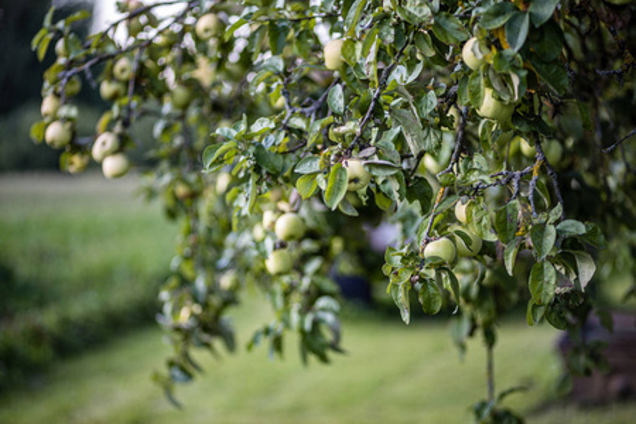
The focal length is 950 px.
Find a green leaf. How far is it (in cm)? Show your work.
Pixel: (335, 187)
Endpoints: (331, 209), (339, 164)
Apparent size = sqrt((339 - 331)**2 + (209 - 164)**2) = 46 px
Real size ~ 7.9 cm
Depth = focal length * real size / apparent size = 950 * 7.9 / 46 = 163.2 cm
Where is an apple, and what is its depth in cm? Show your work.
Pixel: (495, 108)
Endpoints: (482, 99), (509, 118)
Apparent size = sqrt((509 - 482)**2 + (118 - 99)**2) = 33 px
Real size ~ 5.5 cm
Depth = focal length * real size / apparent size = 950 * 5.5 / 33 = 158.3 cm
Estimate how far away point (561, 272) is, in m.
1.576
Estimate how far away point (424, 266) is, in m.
1.623
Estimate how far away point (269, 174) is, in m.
1.888
